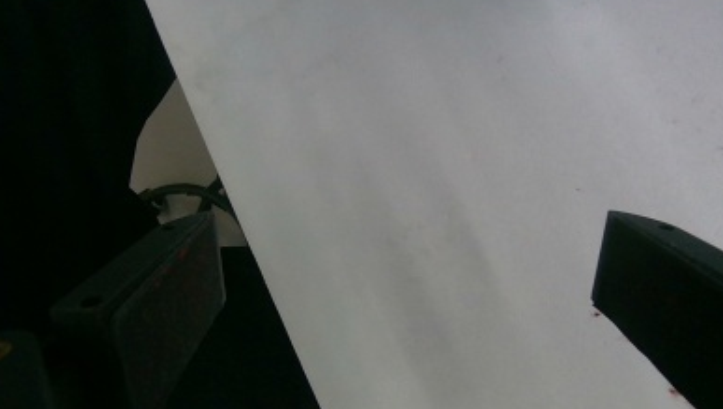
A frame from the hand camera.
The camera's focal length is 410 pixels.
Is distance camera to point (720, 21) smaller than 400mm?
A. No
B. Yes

B. Yes

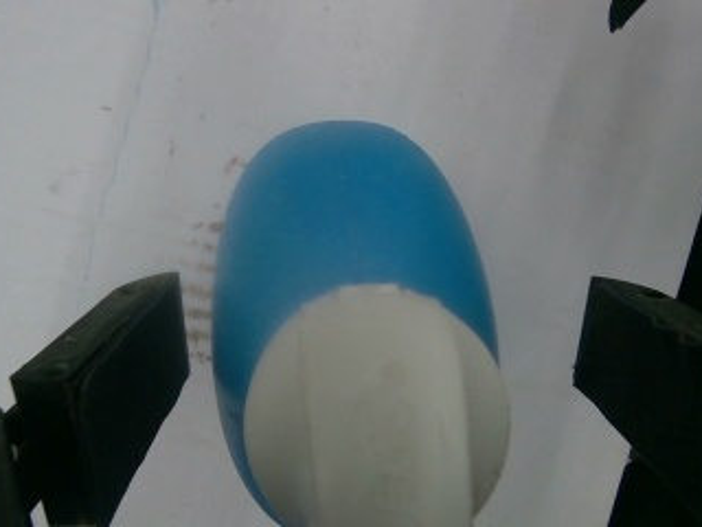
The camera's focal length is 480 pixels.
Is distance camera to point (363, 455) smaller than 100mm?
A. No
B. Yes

B. Yes

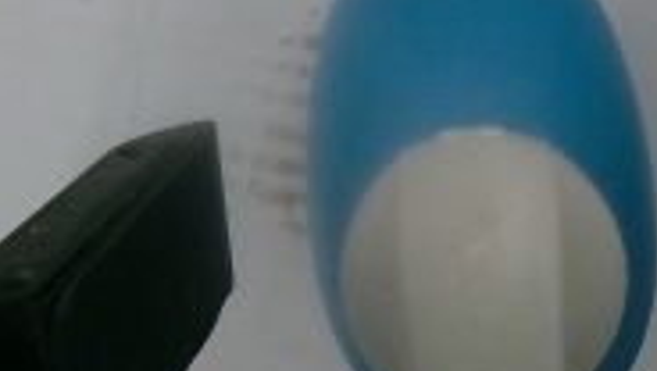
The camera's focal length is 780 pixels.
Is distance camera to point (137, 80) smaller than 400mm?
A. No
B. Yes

B. Yes

